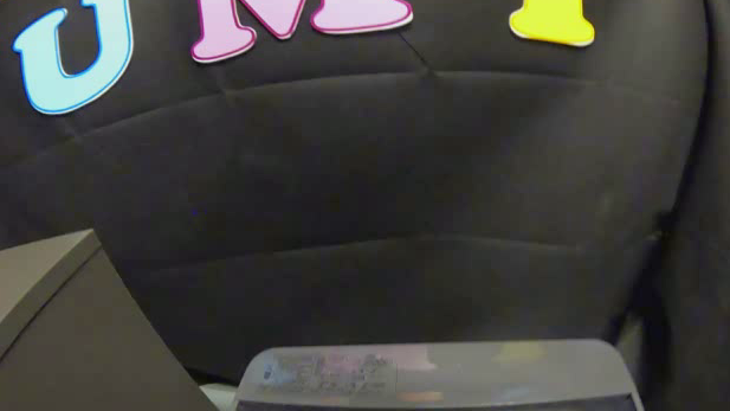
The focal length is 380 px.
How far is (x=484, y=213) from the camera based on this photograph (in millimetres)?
535

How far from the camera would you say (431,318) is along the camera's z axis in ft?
2.077

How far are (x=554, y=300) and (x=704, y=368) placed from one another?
38.3 cm

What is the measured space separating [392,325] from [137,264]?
489mm

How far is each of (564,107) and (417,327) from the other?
48.9 cm

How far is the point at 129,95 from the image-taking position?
1.525 ft

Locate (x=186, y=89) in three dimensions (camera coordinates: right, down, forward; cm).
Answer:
(-24.5, -19.8, 46.6)

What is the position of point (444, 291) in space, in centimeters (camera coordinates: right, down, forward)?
(13.1, 16.1, 60.3)

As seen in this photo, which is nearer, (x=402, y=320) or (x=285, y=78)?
(x=285, y=78)

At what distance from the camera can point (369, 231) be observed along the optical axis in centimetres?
55.8

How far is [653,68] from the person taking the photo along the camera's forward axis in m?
0.402

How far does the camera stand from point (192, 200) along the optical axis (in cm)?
54.5

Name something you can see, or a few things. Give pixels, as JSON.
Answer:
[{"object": "top-loading washing machine", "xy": [437, 372]}, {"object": "tall grey box-like cabinet", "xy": [23, 397]}]

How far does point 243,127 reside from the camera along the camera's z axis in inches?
19.45

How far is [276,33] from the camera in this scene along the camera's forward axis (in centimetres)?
43.0

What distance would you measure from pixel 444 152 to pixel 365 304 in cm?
32.0

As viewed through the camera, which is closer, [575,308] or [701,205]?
[701,205]
